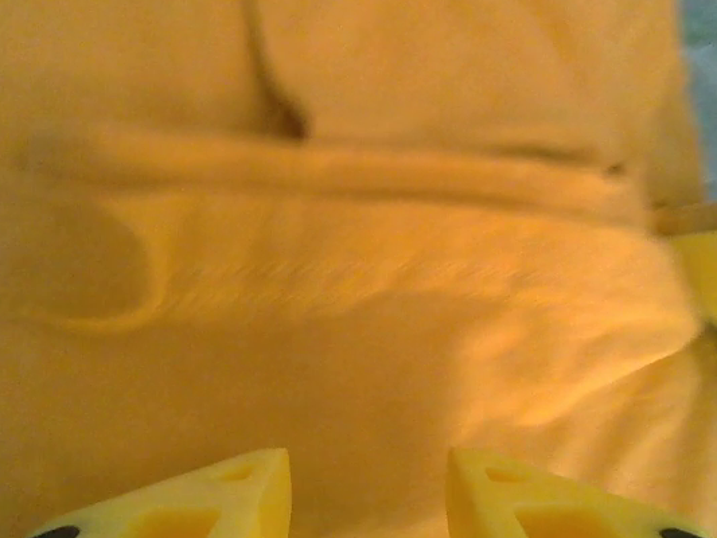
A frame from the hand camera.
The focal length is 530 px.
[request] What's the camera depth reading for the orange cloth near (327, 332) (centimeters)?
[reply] 11.1
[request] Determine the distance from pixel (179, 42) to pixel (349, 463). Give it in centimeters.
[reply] 10.2
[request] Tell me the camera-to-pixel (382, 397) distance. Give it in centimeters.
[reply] 11.3
